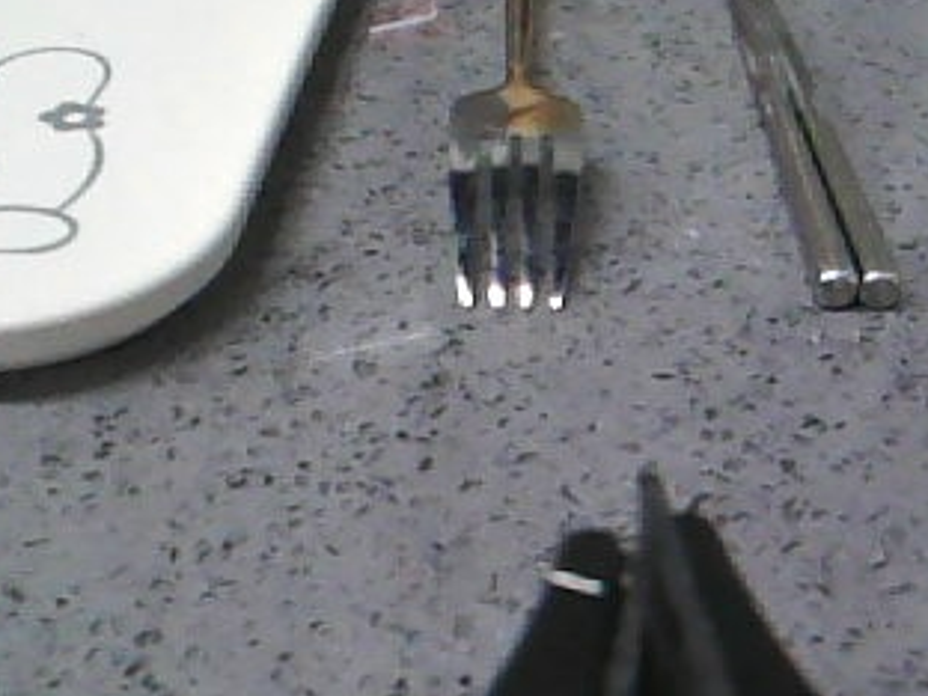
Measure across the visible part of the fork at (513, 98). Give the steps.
Real size ≈ 1.9 cm
Endpoints: (459, 98), (566, 98)
Size in the image = 566 - 459 = 107 px
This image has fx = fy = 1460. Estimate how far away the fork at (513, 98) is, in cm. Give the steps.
Distance = focal length · real size / size in the image = 1460 · 1.9 / 107 = 25.9 cm
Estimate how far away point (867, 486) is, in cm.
20.6
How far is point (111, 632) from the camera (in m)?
0.177
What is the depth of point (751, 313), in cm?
23.9
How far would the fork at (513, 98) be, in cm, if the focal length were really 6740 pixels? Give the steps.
Distance = focal length · real size / size in the image = 6740 · 1.9 / 107 = 119.7 cm
